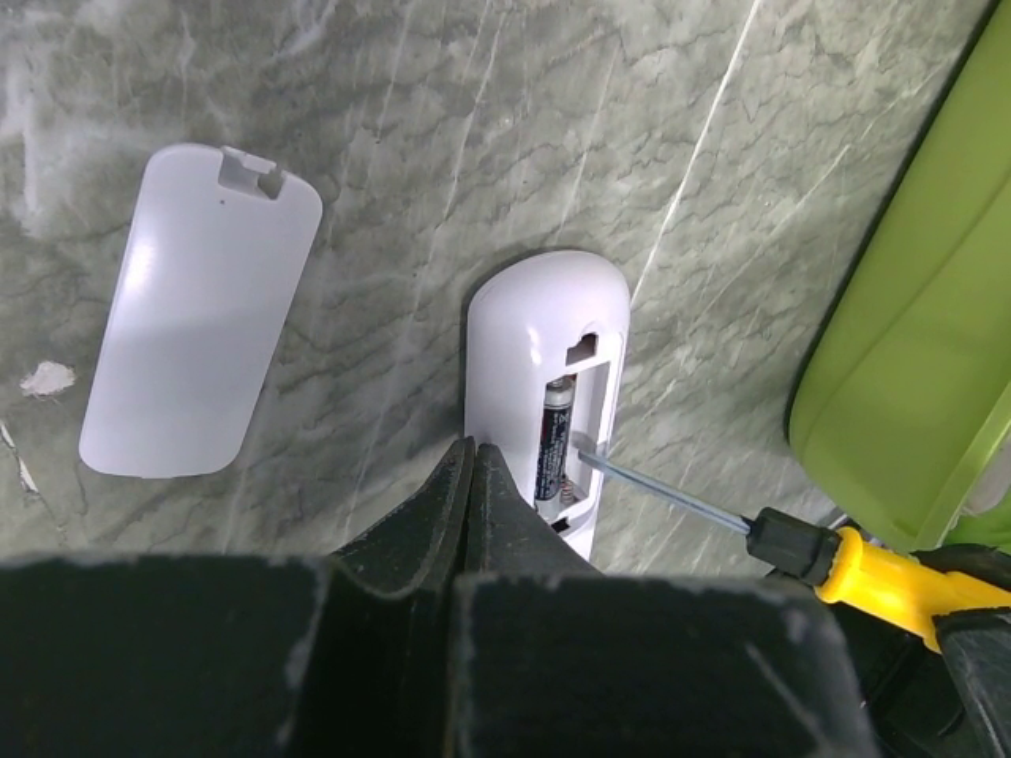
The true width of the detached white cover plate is 27 mm.
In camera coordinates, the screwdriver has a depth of 141 mm.
